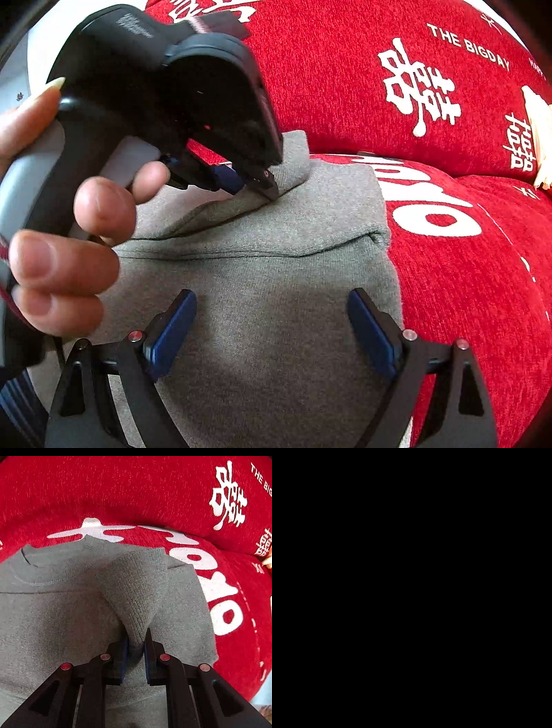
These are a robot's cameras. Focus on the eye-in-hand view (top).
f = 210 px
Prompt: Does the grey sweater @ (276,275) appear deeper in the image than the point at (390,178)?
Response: No.

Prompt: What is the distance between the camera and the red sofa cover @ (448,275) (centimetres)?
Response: Approx. 11.5 centimetres.

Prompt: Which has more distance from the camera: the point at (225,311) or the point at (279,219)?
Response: The point at (279,219).

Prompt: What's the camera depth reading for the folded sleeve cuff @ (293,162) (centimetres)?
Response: Approx. 20.1 centimetres.

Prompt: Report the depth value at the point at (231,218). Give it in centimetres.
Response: Approx. 17.5 centimetres.

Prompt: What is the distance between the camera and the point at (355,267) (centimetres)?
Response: Approx. 12.6 centimetres.

